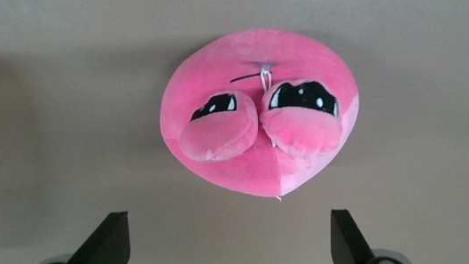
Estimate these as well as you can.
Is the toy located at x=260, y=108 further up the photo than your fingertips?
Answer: yes
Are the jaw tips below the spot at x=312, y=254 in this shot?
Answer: no
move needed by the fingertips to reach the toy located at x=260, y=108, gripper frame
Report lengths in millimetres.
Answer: 17 millimetres right, 38 millimetres up, 79 millimetres forward
